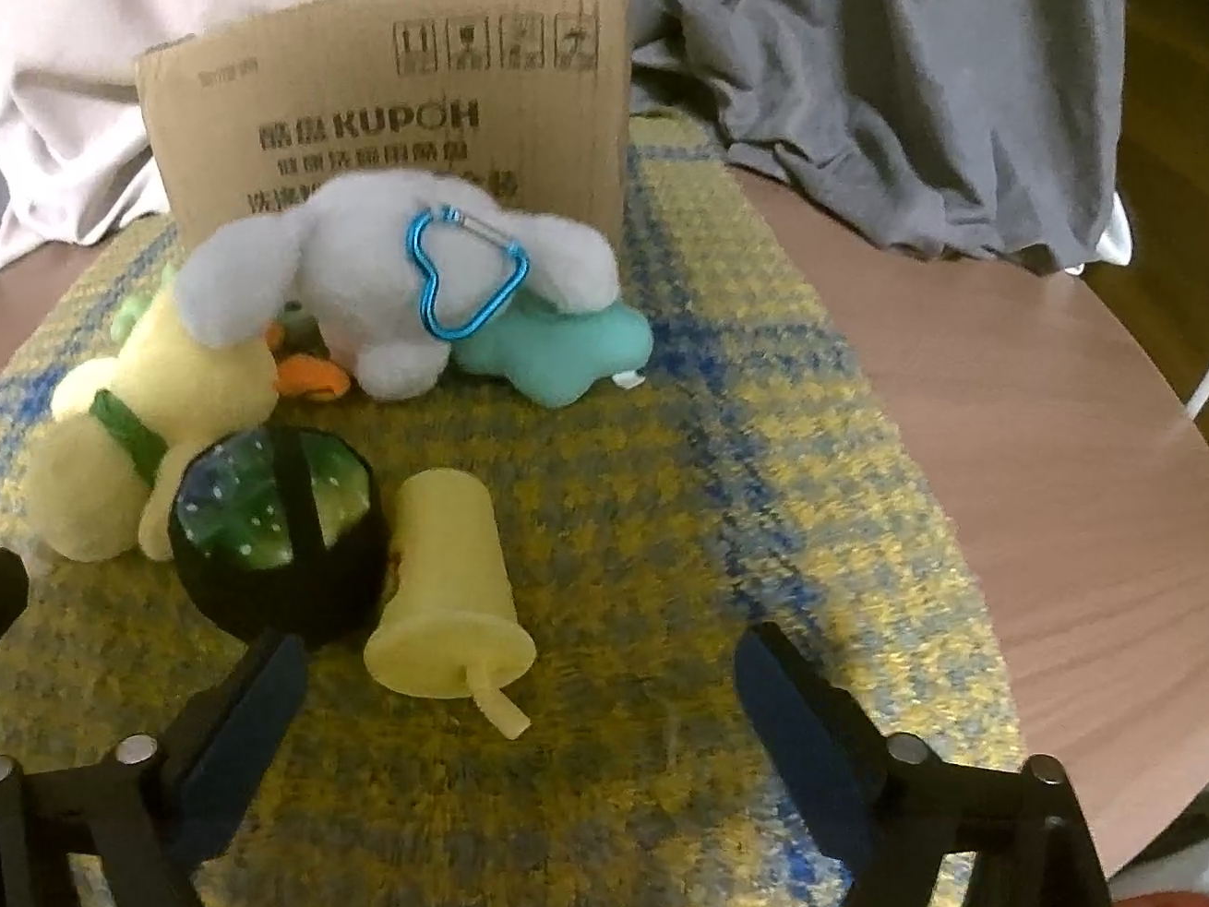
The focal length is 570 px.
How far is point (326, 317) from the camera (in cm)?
18.1
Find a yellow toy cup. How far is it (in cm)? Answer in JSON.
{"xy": [452, 586], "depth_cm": 13.1}
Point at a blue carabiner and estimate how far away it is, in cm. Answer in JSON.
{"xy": [432, 298], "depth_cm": 16.9}
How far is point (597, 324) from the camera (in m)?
0.208
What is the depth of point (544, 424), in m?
0.211
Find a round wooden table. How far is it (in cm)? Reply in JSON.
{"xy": [974, 410], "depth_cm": 22.1}
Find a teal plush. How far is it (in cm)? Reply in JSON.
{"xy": [568, 354], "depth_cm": 20.7}
